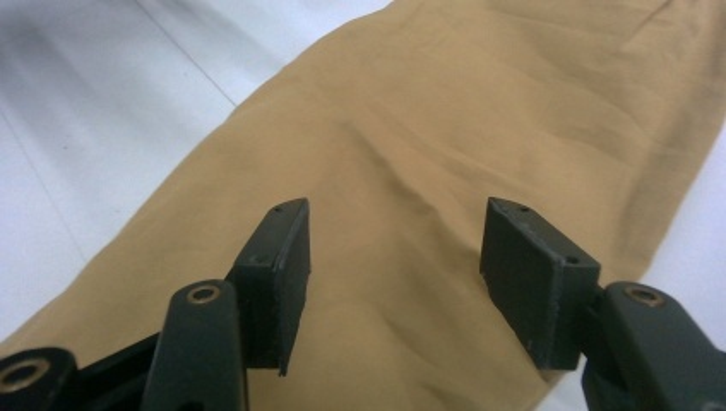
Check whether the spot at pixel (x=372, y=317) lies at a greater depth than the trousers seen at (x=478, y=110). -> no
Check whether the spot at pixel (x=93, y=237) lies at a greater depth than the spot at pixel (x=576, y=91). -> no
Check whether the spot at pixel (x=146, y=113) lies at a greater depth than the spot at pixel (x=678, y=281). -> yes
